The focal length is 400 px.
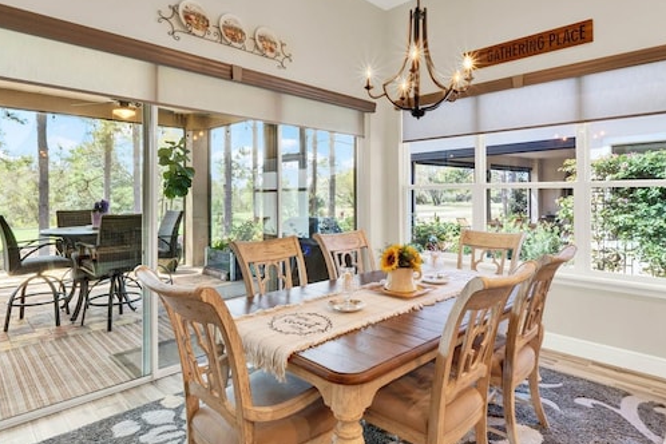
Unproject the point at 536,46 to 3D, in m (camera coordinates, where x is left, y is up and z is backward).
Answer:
(-1.77, 1.53, -3.41)

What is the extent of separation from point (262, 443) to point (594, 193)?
127 inches

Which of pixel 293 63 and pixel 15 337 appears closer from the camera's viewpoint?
pixel 15 337

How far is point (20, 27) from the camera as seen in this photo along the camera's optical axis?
83.4 inches

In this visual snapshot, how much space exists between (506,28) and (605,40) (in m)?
0.82

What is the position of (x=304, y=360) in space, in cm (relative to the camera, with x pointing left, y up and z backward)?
(10, -48, -143)

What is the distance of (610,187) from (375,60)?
264 centimetres

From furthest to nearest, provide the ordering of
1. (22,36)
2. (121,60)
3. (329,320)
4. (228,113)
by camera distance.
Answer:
1. (228,113)
2. (121,60)
3. (22,36)
4. (329,320)

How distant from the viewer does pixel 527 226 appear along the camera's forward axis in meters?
3.71

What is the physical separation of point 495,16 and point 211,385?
385 cm

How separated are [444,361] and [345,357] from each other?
0.34 m

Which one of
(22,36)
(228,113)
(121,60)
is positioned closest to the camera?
(22,36)

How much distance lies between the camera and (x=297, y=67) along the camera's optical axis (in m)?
3.64

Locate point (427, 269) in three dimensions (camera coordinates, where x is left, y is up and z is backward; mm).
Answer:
(-658, -326, -2825)

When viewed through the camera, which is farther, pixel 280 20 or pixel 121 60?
pixel 280 20

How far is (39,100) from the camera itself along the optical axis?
93.6 inches

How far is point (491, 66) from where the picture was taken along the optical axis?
145 inches

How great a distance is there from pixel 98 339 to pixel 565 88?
13.8ft

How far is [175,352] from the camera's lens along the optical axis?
3.16m

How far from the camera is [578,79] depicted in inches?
127

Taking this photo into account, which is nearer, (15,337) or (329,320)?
(329,320)

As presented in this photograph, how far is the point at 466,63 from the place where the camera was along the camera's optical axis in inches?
83.4

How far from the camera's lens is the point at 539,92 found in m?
3.42
